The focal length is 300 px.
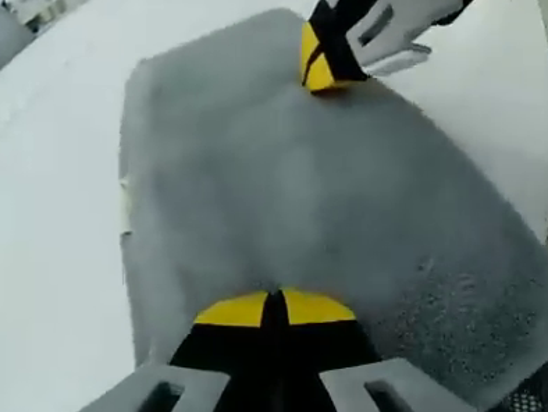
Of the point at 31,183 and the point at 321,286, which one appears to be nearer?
the point at 321,286

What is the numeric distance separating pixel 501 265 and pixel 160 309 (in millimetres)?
157

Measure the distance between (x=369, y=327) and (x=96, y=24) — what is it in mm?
666

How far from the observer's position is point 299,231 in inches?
5.36

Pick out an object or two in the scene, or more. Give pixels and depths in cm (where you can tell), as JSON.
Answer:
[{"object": "grey towel", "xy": [299, 191], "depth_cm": 14.8}, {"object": "white table", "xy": [7, 206]}]

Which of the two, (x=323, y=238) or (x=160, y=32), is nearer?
(x=323, y=238)

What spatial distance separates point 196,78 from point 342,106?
122mm

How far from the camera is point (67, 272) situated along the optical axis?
15.4 cm

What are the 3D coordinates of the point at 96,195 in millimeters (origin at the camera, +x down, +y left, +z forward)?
(-4, 125, 182)

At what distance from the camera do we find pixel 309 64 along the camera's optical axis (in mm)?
174

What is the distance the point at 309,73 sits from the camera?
0.572ft

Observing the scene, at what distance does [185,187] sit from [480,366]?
17.2cm

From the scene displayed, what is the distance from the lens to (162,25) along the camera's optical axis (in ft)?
1.08

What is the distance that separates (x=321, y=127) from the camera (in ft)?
0.55

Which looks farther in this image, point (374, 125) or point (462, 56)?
point (462, 56)

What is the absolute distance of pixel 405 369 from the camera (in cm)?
6.0

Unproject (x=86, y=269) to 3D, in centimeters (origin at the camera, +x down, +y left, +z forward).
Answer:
(4.2, 11.4, 15.3)

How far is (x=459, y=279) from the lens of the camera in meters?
0.11
